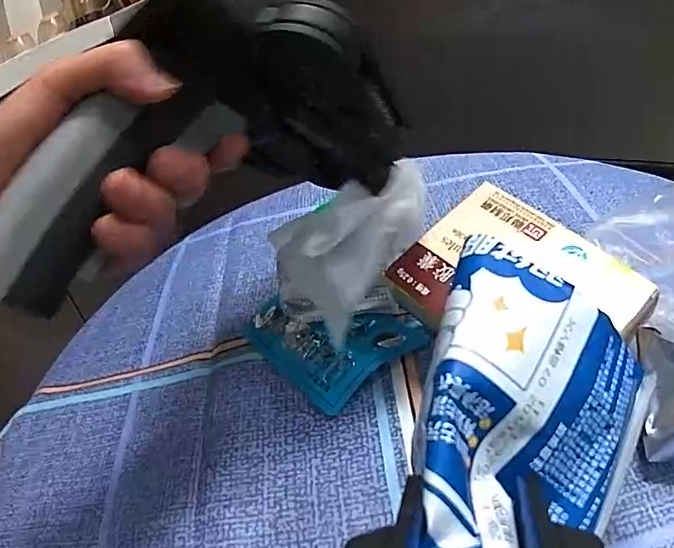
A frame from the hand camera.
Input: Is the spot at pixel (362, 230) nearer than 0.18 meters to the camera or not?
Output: no
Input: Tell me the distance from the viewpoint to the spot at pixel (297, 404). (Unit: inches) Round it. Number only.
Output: 10
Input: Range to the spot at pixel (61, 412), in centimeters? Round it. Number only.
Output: 30
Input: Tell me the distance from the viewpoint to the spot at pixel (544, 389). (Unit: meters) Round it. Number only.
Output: 0.12
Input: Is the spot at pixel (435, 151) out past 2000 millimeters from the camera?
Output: no
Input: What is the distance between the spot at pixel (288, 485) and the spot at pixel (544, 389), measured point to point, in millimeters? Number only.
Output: 137
